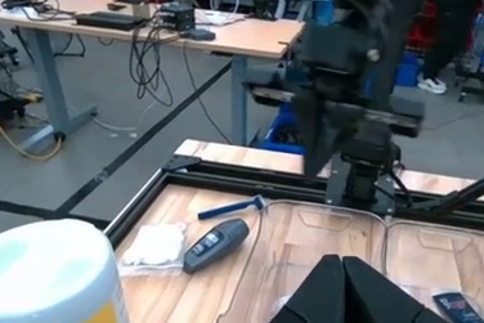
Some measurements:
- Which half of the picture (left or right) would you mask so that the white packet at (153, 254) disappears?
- left
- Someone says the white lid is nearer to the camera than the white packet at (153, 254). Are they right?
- yes
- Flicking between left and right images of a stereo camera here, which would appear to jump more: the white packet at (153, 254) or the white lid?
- the white lid
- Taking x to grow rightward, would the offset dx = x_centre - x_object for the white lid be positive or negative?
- positive
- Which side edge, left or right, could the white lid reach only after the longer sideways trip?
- right
